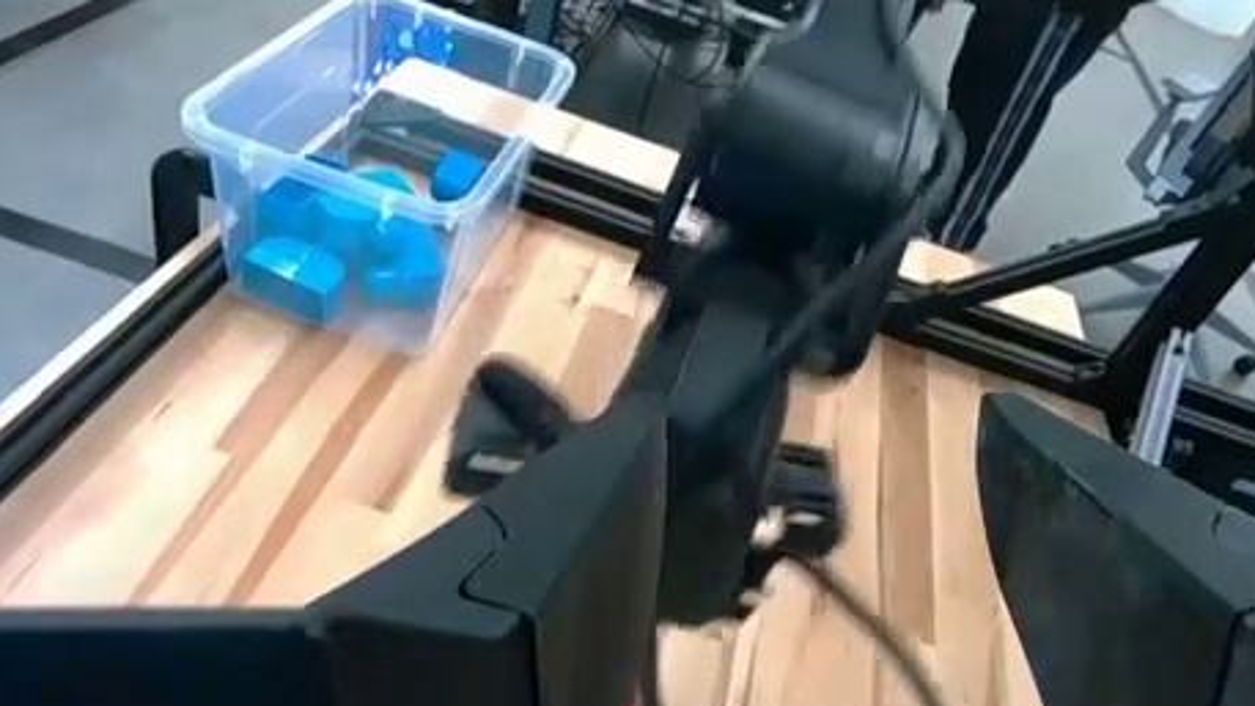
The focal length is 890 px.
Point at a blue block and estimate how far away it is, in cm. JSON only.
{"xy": [289, 273], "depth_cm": 59.9}
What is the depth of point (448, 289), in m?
0.602
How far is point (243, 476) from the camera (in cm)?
52.2
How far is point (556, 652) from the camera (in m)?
0.064
